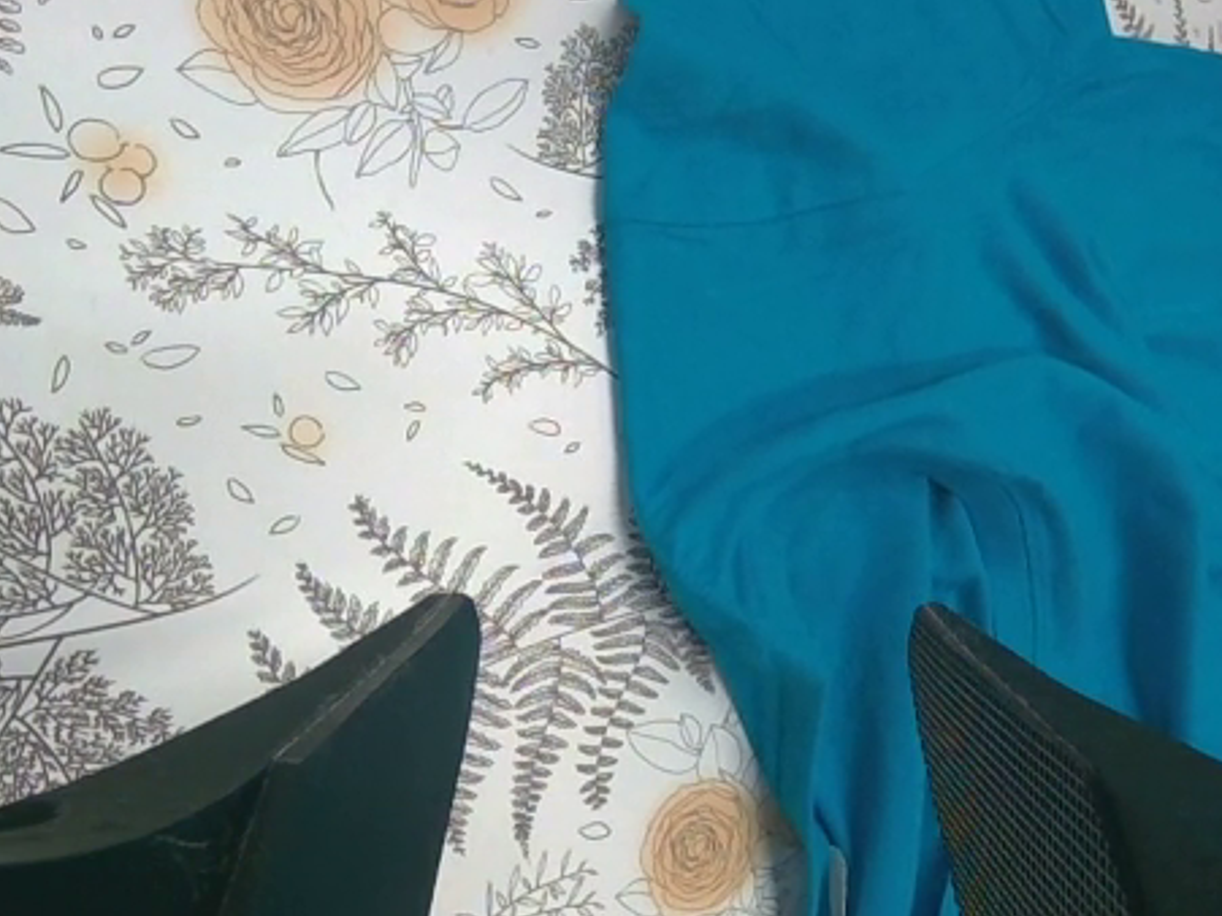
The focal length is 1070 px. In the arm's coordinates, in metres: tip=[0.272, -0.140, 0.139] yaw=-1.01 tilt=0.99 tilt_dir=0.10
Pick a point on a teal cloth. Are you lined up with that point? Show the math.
Teal cloth: at (1152, 359)
Going straight down, the gripper lands at: (401, 553)
Offset right in the picture ≈ 0.276 m
Offset up in the picture ≈ 0.059 m
Picture right, in the arm's axes = (cos(yaw), sin(yaw)) = (cos(-1.01), sin(-1.01)) = (0.532, -0.847)
Picture up, in the arm's axes = (-sin(yaw), cos(yaw)) = (0.847, 0.532)
Move = offset right × picture right + offset up × picture up = 0.276 × (0.532, -0.847) + 0.059 × (0.847, 0.532) = (0.197, -0.202) m
New position = tip + move = (0.272, -0.140) + (0.197, -0.202) = (0.469, -0.342) m
Distance to move = √(0.197² + (-0.202)²) = 0.282 m
Lined up (within 0.02 m)? 0.282 ≥ 0.02, so no
